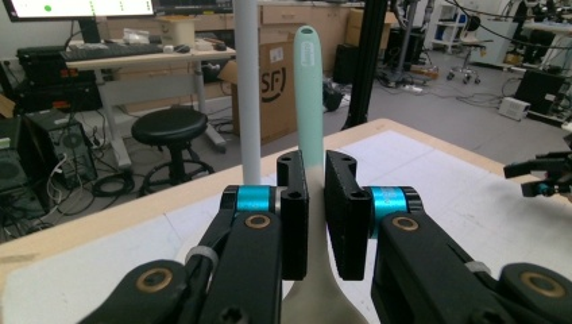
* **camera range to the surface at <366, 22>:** 154.3 centimeters
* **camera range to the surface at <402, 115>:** 283.5 centimeters
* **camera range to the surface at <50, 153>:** 143.8 centimeters
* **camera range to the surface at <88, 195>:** 151.4 centimeters
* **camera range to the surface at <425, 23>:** 446.6 centimeters
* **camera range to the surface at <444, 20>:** 498.1 centimeters
